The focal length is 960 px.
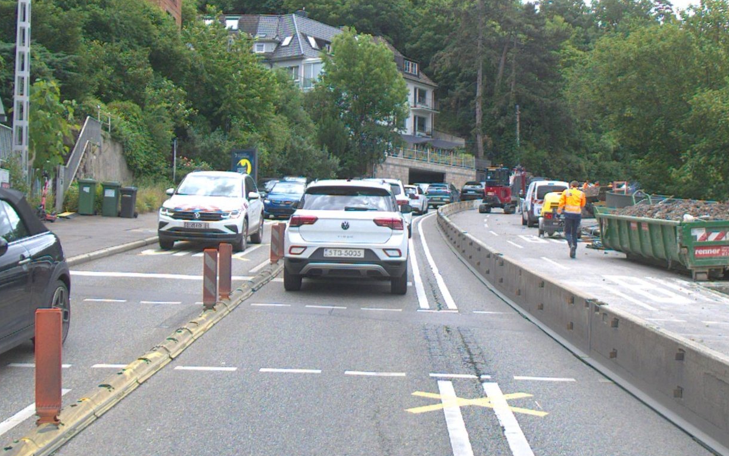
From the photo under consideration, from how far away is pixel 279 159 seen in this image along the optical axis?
53567 mm

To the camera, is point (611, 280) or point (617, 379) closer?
point (617, 379)

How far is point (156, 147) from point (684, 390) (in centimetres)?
3678

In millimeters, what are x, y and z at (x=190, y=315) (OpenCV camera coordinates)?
(-1991, 950, 11045)

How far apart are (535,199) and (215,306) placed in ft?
91.4

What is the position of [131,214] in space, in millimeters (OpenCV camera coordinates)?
(-7204, -390, 29817)

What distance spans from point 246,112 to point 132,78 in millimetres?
9493

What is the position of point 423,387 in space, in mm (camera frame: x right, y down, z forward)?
(445, 1153, 7373)

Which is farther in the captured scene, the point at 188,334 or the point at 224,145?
the point at 224,145

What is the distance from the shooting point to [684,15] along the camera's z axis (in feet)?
133

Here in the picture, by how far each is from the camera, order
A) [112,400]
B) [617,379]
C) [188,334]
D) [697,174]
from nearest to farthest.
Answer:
[112,400]
[617,379]
[188,334]
[697,174]

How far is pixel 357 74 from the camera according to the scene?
239 feet

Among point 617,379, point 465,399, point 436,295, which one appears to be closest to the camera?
point 465,399

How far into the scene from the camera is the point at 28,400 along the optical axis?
22.0 ft

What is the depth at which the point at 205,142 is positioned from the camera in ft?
161

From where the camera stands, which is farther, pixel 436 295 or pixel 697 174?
pixel 697 174

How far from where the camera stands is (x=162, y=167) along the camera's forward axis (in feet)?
134

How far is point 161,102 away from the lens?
41.9m

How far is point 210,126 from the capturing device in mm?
51311

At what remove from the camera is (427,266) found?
18.4 metres

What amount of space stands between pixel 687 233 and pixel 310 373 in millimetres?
11395

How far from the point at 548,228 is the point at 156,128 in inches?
751

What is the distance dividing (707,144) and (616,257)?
1634cm
